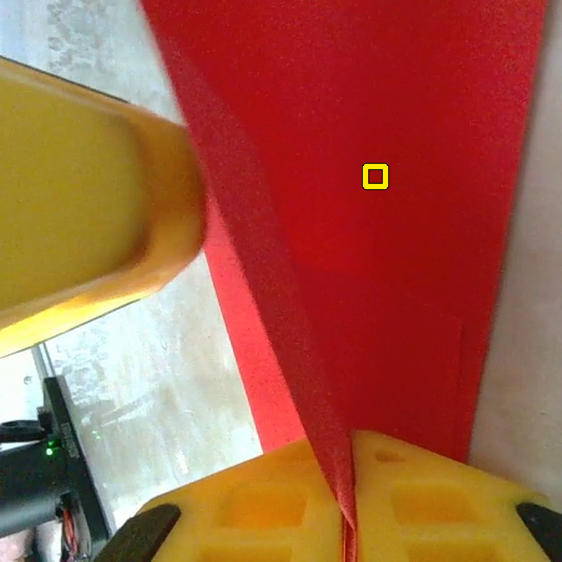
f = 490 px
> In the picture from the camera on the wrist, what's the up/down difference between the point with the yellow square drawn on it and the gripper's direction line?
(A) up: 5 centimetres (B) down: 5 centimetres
A
